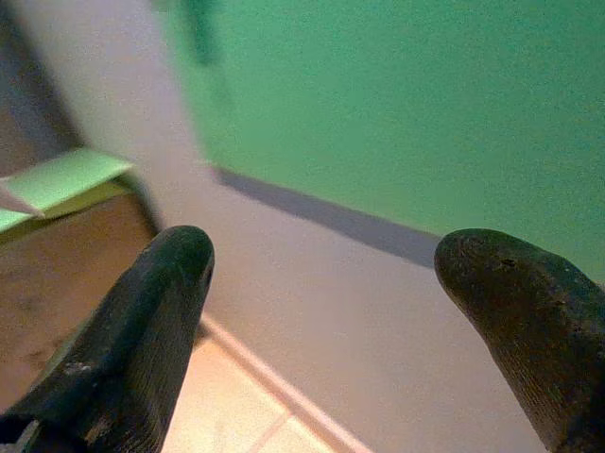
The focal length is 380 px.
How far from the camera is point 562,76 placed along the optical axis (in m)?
0.166

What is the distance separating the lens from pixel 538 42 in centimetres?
16.6

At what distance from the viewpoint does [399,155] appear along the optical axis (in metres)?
0.248

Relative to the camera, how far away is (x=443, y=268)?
99mm

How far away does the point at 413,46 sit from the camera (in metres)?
0.206

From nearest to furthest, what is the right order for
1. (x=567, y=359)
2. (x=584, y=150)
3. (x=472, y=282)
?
1. (x=567, y=359)
2. (x=472, y=282)
3. (x=584, y=150)

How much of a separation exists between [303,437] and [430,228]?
0.689 meters

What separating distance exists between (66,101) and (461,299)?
3.179 ft

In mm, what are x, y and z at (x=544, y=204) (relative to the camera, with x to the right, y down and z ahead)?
(127, -9, 199)

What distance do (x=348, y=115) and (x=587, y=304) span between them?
216mm

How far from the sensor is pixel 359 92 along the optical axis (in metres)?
0.246

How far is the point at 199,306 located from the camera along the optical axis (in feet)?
0.297

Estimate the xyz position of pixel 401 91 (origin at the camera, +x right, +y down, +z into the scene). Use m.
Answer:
(0.059, -0.077, 0.224)

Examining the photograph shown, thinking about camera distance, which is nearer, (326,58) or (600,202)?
(600,202)

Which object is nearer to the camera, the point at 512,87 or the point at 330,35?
the point at 512,87

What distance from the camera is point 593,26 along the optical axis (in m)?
0.151

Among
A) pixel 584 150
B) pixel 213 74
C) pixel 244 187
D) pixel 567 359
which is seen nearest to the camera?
pixel 567 359

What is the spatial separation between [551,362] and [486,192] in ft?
0.555

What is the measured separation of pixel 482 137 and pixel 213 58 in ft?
0.793

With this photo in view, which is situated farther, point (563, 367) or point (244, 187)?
point (244, 187)

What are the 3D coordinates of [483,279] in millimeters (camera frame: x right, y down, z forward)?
(40, 13, 84)

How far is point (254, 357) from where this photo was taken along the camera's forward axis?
0.828 m

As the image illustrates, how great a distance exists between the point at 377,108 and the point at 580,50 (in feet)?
0.354
